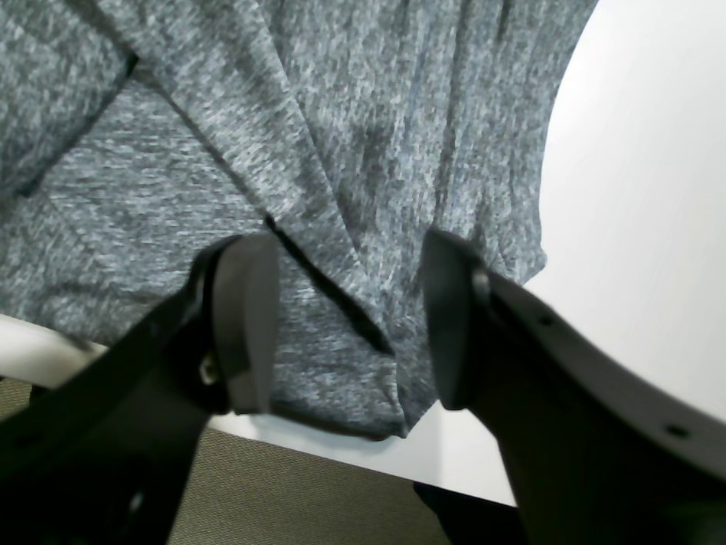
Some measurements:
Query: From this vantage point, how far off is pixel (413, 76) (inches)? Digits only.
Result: 6.9
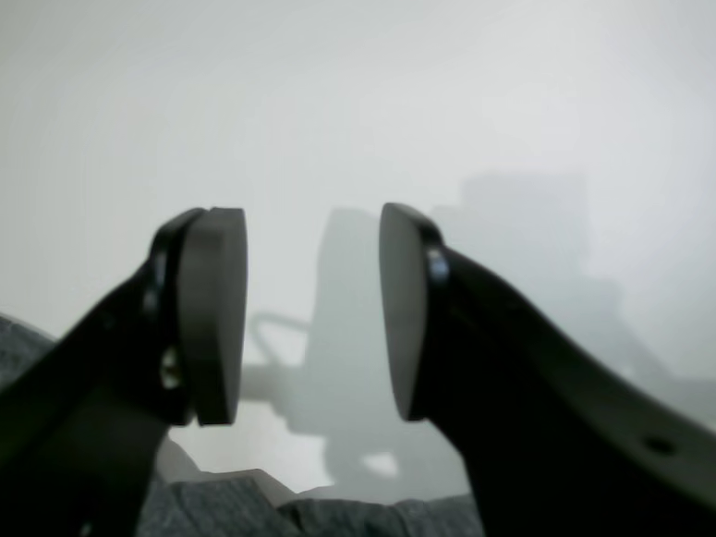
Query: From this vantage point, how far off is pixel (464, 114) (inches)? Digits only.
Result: 7.9
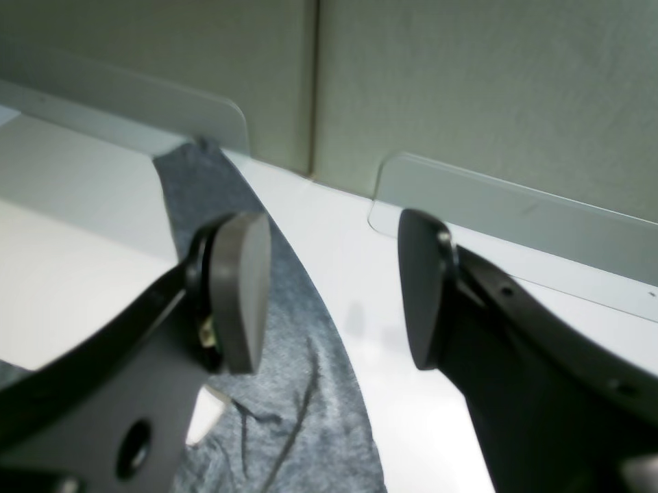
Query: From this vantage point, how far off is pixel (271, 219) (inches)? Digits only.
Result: 20.9
